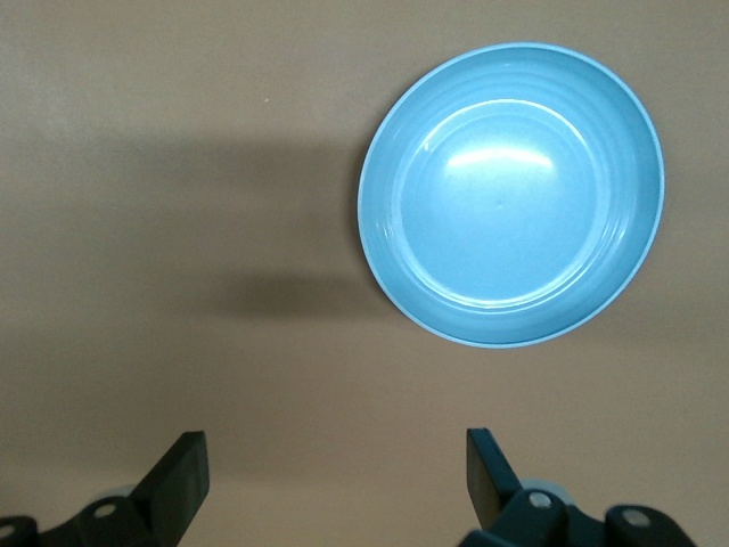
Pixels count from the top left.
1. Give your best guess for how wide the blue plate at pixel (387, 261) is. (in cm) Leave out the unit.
19.4
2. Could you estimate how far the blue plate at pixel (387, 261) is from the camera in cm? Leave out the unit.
30.4
